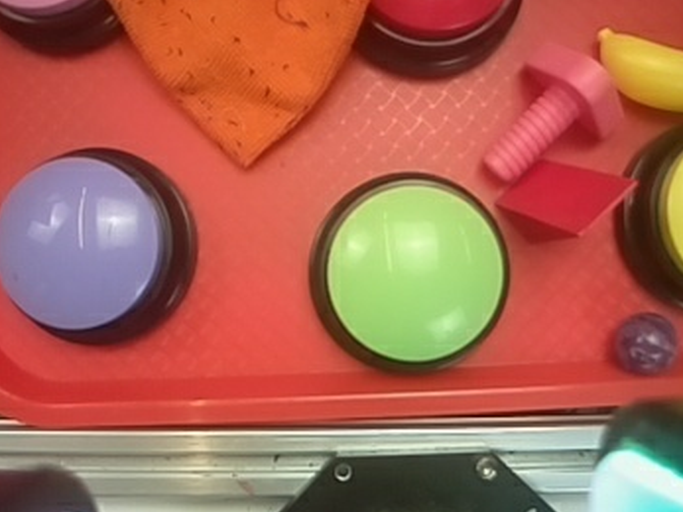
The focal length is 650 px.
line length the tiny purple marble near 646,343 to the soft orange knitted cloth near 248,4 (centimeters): 22.0
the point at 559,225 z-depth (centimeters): 24.3
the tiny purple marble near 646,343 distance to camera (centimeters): 27.1
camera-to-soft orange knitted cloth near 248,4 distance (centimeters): 27.1
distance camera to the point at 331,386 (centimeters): 28.1
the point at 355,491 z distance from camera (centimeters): 26.2
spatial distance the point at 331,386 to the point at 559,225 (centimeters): 11.7
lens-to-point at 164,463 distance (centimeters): 27.9
